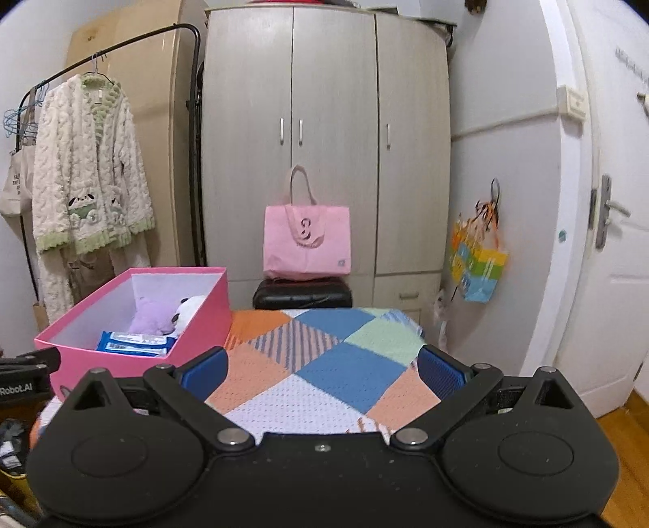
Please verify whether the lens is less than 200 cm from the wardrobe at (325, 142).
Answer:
Yes
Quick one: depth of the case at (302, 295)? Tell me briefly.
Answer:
It's 107.7 cm away.
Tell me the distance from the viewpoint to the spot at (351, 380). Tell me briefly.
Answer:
I'd say 40.4 cm.
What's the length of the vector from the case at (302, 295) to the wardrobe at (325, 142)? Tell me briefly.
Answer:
About 60.6 cm, straight-line.
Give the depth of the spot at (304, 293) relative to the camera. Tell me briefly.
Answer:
108.3 cm.
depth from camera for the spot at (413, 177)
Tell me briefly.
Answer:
About 121.7 cm.
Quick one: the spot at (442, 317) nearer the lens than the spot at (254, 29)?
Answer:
No
